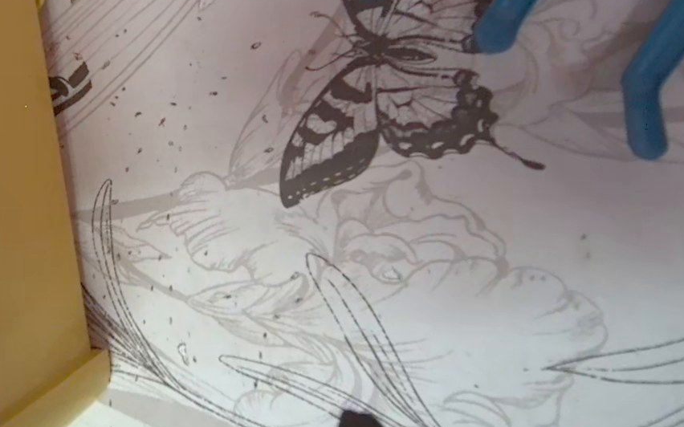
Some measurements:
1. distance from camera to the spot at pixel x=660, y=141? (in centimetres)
I'd estimate 15.3 cm.
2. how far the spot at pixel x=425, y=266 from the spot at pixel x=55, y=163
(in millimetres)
I'd say 118 mm.
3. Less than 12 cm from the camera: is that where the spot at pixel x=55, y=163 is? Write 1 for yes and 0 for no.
0
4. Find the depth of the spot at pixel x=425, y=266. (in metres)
That's 0.167 m.
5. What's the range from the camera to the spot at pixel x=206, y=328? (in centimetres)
Maybe 17.4 cm.
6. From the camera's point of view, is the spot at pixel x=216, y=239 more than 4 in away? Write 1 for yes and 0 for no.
1
